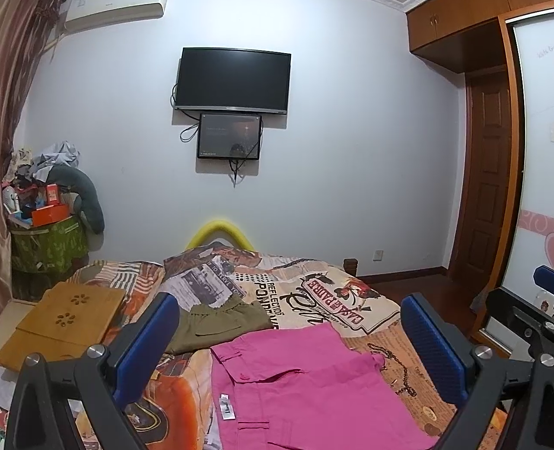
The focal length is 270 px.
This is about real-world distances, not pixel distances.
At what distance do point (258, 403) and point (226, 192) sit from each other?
151.2 cm

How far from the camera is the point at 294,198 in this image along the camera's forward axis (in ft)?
6.106

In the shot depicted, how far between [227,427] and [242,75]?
69.52 inches

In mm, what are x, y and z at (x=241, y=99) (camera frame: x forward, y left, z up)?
(1561, 236, 804)

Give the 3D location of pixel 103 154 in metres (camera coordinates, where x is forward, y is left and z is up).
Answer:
(1.509, 1.208, 0.479)

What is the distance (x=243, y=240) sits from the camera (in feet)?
6.009

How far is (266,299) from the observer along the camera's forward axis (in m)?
0.861

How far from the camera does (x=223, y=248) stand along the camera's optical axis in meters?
1.096

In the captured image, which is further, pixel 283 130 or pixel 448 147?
pixel 448 147

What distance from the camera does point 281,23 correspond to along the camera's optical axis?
1525mm

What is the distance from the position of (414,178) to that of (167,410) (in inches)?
89.75

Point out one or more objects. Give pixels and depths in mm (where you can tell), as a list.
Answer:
- pink pants (306, 399): 389 mm
- wooden board (67, 324)
- bed (379, 321): 695 mm

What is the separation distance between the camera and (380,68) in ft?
5.727

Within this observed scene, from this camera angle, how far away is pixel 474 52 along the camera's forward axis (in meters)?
1.319

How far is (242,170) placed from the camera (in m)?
1.743

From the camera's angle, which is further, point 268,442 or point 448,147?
point 448,147

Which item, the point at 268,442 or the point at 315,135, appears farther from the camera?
the point at 315,135

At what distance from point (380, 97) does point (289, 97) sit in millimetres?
744
